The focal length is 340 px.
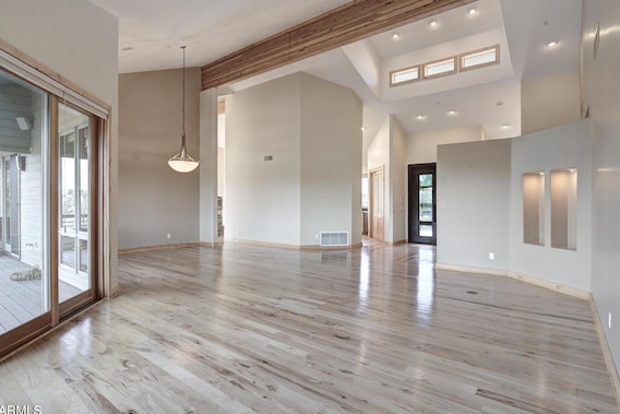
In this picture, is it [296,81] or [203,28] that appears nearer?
[203,28]

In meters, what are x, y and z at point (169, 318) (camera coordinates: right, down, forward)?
(-1.51, 1.19, 3.67)

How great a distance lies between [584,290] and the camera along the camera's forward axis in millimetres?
4448

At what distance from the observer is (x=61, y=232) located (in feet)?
12.0

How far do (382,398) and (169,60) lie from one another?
26.6 ft

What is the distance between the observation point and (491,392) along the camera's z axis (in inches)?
88.7

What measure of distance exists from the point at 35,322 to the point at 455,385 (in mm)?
3608

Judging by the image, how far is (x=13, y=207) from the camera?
293cm

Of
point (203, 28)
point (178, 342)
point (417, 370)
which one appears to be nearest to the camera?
point (417, 370)

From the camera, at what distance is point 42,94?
324 cm

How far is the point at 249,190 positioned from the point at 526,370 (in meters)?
8.20

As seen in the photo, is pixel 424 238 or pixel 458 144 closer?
pixel 458 144

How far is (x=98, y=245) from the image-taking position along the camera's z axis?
4.22 meters

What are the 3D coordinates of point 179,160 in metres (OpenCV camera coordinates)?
(-2.88, -1.04, 7.44)

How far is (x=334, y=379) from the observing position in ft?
7.94

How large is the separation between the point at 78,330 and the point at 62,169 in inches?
64.8

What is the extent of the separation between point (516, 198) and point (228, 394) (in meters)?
5.49

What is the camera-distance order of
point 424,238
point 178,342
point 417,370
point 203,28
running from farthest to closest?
point 424,238, point 203,28, point 178,342, point 417,370

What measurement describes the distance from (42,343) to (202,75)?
7.91m

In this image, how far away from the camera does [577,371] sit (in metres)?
2.55

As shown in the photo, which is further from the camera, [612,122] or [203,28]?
[203,28]

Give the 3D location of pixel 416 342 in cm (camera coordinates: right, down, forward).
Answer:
(96, 121, 305)

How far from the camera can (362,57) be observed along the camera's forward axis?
26.5ft
